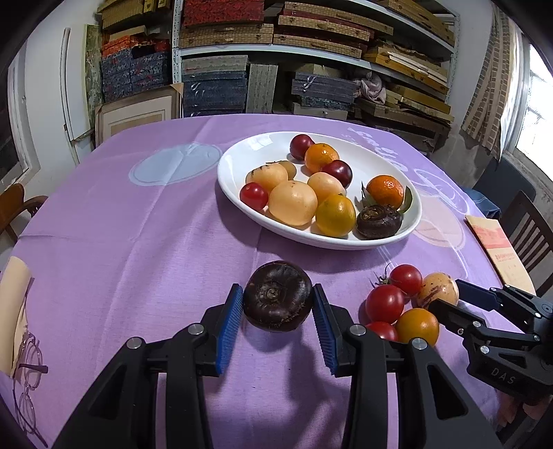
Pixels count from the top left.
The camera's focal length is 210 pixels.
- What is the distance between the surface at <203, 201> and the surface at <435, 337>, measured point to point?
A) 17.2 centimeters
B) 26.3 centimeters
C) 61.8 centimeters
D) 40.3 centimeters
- B
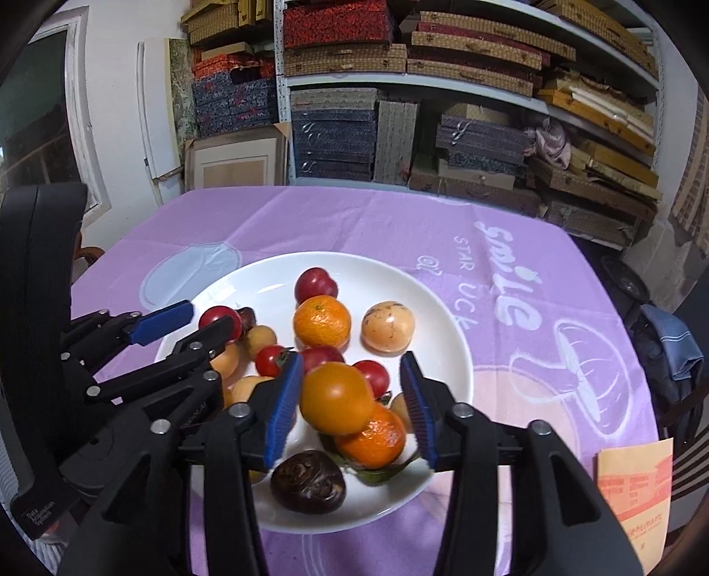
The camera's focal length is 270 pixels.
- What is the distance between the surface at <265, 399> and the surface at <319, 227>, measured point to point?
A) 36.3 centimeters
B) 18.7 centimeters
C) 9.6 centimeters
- A
